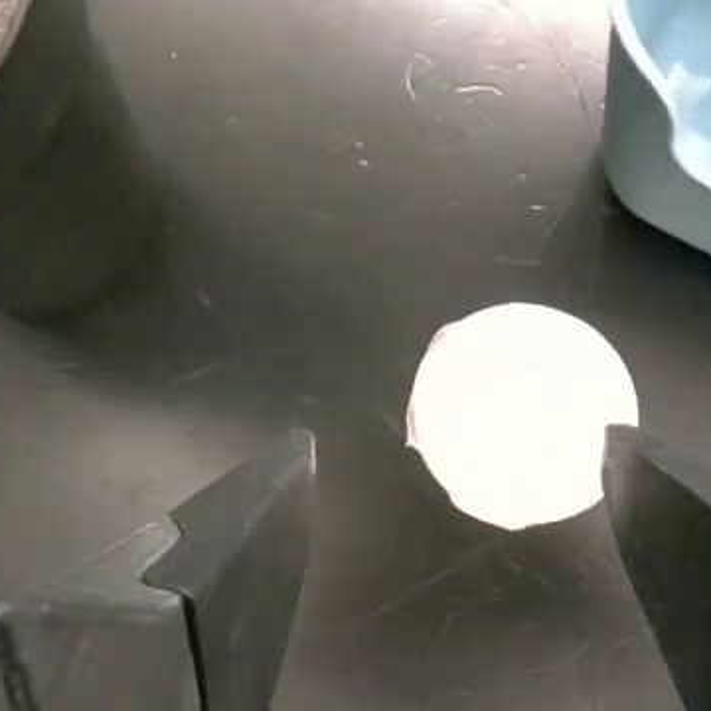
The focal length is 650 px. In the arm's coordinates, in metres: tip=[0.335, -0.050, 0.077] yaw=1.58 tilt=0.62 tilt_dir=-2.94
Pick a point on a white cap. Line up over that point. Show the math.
White cap: pixel (520, 413)
Where the gripper would land: (477, 471)
Error right in the image ≈ 0.008 m
Error up in the image ≈ 0.011 m
Image right, in the arm's axes = (cos(yaw), sin(yaw)) = (cos(1.58), sin(1.58)) = (-0.009, 1.000)
Image up, in the arm's axes = (-sin(yaw), cos(yaw)) = (-1.000, -0.009)
Move = error right × image right + error up × image up = 0.008 × (-0.009, 1.000) + 0.011 × (-1.000, -0.009) = (-0.011, 0.008) m
New position = tip + move = (0.335, -0.050) + (-0.011, 0.008) = (0.324, -0.042) m
Length of the move = √((-0.011)² + 0.008²) = 0.014 m
Lined up to begin with (within 0.02 m)? 0.014 < 0.02, so yes
